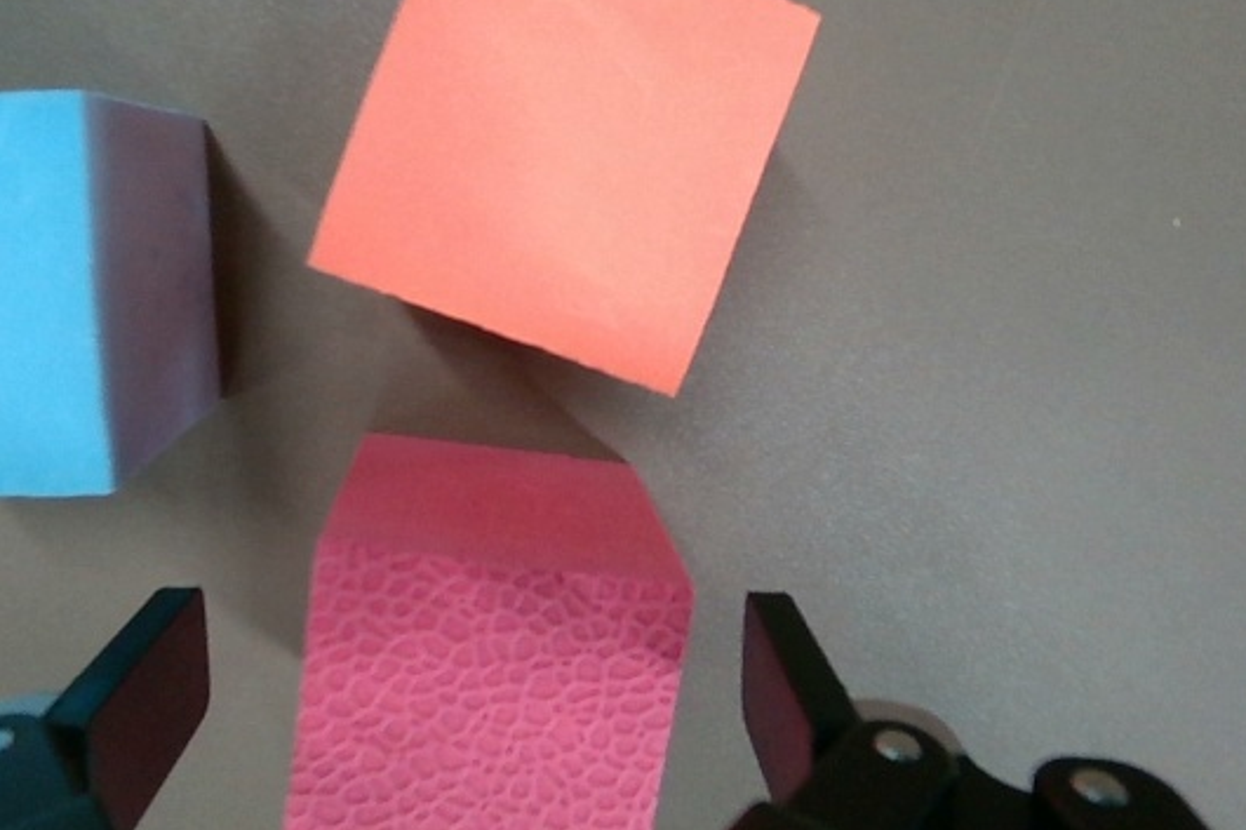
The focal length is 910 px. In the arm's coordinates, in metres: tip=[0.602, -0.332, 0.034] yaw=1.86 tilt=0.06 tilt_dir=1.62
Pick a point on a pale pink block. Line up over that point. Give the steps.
Pale pink block: pixel (501, 596)
Going straight down, the gripper lands at: (474, 643)
Offset right in the picture ≈ 0.005 m
Offset up in the picture ≈ 0.018 m
Picture right, in the arm's axes = (cos(yaw), sin(yaw)) = (cos(1.86), sin(1.86)) = (-0.285, 0.958)
Picture up, in the arm's axes = (-sin(yaw), cos(yaw)) = (-0.958, -0.285)
Move = offset right * picture right + offset up * picture up = 0.005 * (-0.285, 0.958) + 0.018 * (-0.958, -0.285) = (-0.019, 0.000) m
Goal = tip + move = (0.602, -0.332) + (-0.019, 0.000) = (0.583, -0.332) m
Length of the move = sqrt((-0.019)^2 + 0.000^2) = 0.019 m
Lined up before moving (within 0.02 m)? 0.019 < 0.02, so yes
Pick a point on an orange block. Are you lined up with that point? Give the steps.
Orange block: pixel (574, 111)
Going straight down, the gripper lands at: (474, 643)
Offset right in the picture ≈ 0.018 m
Offset up in the picture ≈ 0.092 m
Picture right, in the arm's axes = (cos(yaw), sin(yaw)) = (cos(1.86), sin(1.86)) = (-0.285, 0.958)
Picture up, in the arm's axes = (-sin(yaw), cos(yaw)) = (-0.958, -0.285)
Move = offset right * picture right + offset up * picture up = 0.018 * (-0.285, 0.958) + 0.092 * (-0.958, -0.285) = (-0.093, -0.009) m
Goal = tip + move = (0.602, -0.332) + (-0.093, -0.009) = (0.509, -0.341) m
Length of the move = sqrt((-0.093)^2 + (-0.009)^2) = 0.093 m
Lined up (within 0.02 m)? 0.093 >= 0.02, so no
